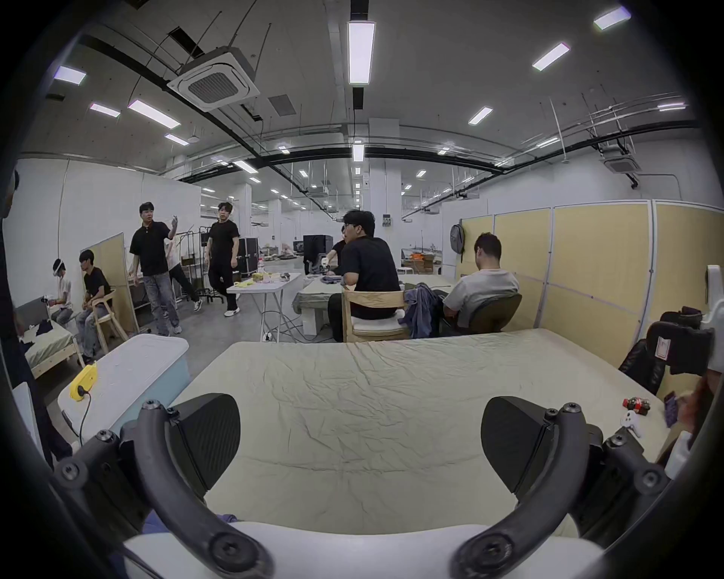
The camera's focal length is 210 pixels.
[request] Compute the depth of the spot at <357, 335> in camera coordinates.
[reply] roughly 1.38 m
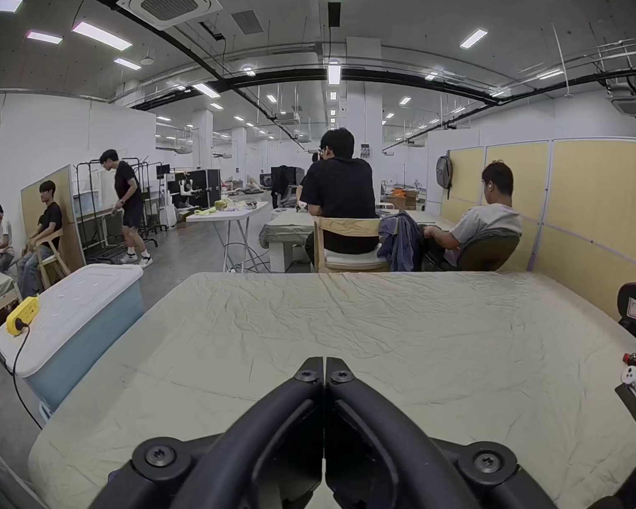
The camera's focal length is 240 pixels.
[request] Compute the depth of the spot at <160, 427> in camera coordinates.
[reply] roughly 0.34 m
